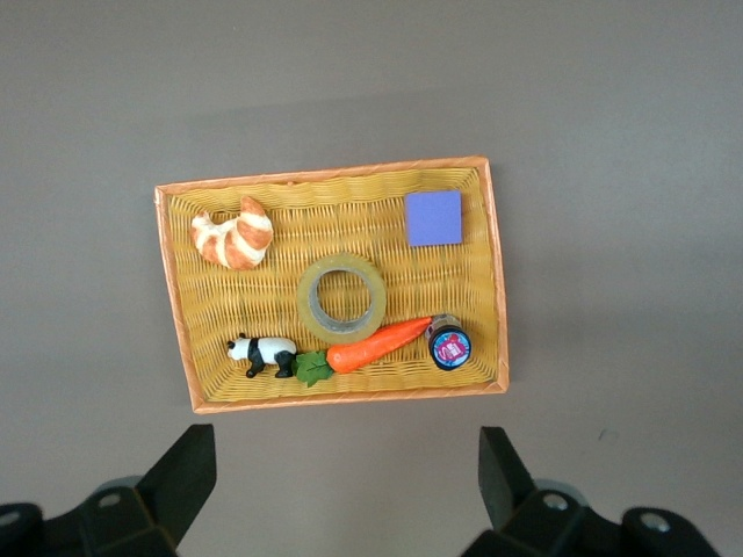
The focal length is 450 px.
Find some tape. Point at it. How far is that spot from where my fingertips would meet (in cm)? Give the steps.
Where the fingertips would meet: pixel (347, 453), depth ≈ 16.4 cm
Tape: pixel (329, 330), depth ≈ 55.6 cm
Ahead = object depth − fingertip depth = 55.6 − 16.4 = 39.2 cm
Right of the fingertips ≈ -4.7 cm
Down from the fingertips ≈ -0.5 cm
Total distance = √(ahead² + right² + down²) = √(39.2² + (-4.7)² + (-0.5)²) = 39.5 cm
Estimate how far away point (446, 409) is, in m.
0.613
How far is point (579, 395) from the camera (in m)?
0.605
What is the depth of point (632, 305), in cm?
58.8
